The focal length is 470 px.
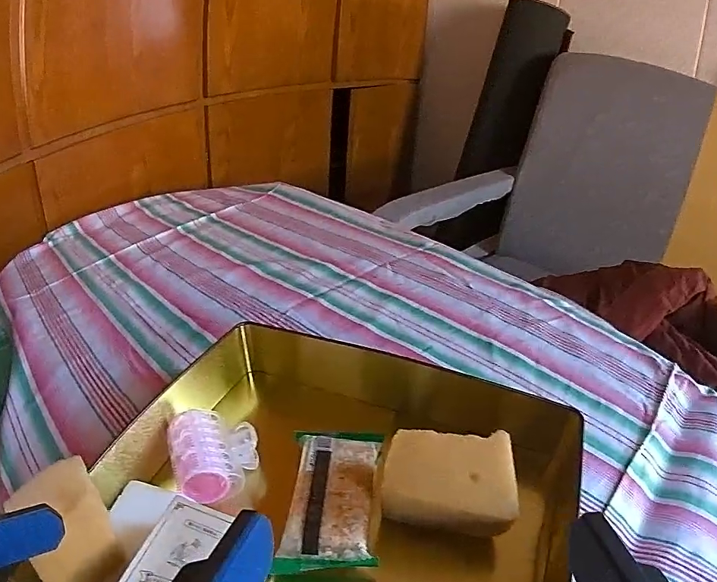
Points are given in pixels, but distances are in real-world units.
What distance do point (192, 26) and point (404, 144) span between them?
32.10 inches

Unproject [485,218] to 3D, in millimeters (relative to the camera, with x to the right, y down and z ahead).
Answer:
(299, -181, 1088)

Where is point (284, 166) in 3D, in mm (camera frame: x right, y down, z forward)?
(-192, -322, 1155)

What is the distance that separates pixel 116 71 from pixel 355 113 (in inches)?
26.65

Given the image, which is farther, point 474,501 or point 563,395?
point 563,395

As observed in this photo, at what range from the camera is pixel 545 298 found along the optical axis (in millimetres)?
513

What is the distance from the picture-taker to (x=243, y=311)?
0.481 metres

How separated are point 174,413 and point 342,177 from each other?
107.3 centimetres

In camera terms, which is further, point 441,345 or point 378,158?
point 378,158

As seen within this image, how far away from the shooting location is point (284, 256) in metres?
0.595

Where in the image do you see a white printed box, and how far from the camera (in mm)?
[180,542], 194 mm

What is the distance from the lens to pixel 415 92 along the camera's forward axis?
1404mm

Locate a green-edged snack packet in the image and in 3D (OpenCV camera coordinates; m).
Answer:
(335, 504), at (-0.016, 0.124, 0.255)

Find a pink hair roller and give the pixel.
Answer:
(206, 455)

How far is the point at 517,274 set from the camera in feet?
3.244

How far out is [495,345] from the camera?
0.429 metres

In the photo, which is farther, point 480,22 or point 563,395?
point 480,22

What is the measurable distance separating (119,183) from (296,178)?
487 mm

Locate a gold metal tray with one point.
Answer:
(563, 466)

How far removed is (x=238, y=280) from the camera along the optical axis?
0.543 meters

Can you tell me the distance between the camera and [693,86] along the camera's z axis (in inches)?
28.57
